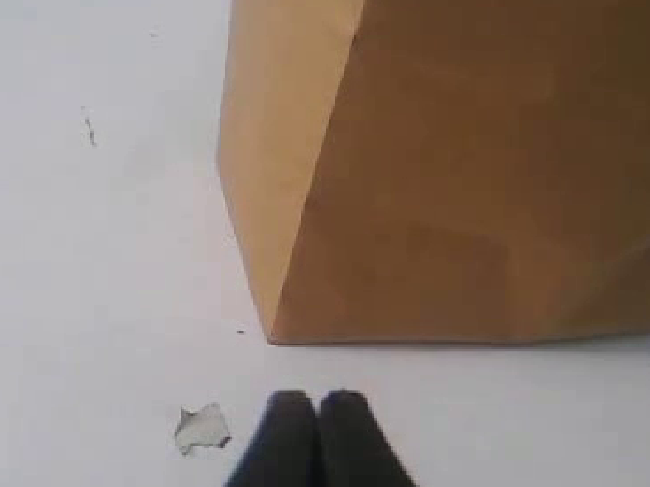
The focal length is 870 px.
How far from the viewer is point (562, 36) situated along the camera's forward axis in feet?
0.846

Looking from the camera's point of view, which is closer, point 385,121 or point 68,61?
point 385,121

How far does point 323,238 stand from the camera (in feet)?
1.046

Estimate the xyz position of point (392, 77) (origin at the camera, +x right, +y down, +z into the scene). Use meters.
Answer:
(0.021, -0.051, 0.266)

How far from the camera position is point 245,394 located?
32.9 centimetres

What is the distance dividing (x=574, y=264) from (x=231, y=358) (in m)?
0.139

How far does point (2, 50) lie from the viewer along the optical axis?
513mm

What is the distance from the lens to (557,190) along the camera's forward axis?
310 millimetres

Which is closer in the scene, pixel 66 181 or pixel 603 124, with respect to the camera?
pixel 603 124

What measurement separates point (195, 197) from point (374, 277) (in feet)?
0.425

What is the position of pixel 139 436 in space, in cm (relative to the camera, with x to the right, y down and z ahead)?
(-6.4, 6.7, 30.2)

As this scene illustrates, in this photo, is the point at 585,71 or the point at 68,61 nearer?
the point at 585,71

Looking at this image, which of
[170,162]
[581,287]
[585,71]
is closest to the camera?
[585,71]

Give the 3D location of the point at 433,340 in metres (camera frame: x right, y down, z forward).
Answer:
(0.046, 0.042, 0.377)

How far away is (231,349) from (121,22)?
31.7cm

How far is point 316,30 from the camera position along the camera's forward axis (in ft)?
0.921

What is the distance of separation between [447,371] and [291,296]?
0.076m

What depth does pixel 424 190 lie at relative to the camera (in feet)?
1.001

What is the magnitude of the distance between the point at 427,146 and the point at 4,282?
0.183 metres

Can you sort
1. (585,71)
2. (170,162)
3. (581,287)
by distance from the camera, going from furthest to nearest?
1. (170,162)
2. (581,287)
3. (585,71)

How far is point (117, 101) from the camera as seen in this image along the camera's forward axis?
492 mm

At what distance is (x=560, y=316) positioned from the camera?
368 millimetres

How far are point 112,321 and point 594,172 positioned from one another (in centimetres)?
19.1
